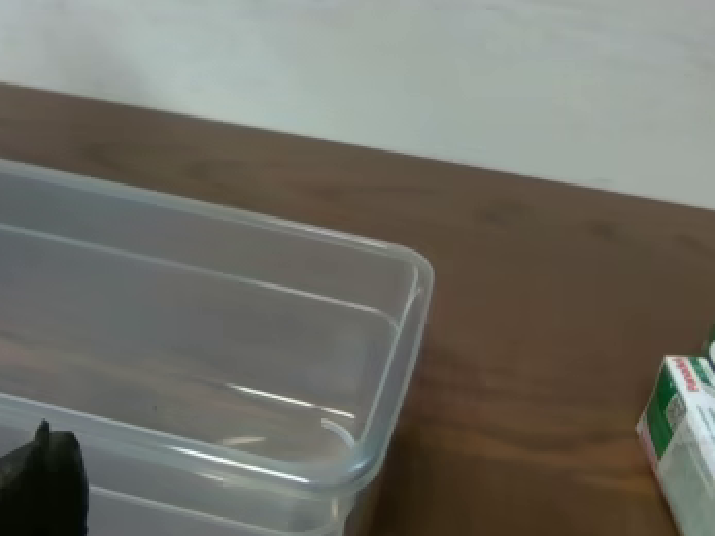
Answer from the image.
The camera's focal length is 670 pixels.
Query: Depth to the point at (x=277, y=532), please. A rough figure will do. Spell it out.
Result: Two hundred eight millimetres.
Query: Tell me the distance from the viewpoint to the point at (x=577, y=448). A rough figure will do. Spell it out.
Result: Three hundred thirty-one millimetres.
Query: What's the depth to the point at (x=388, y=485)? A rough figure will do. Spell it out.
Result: Three hundred four millimetres.
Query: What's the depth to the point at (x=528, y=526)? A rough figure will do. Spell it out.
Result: Two hundred ninety-one millimetres.
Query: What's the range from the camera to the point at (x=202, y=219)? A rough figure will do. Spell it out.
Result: Three hundred five millimetres.
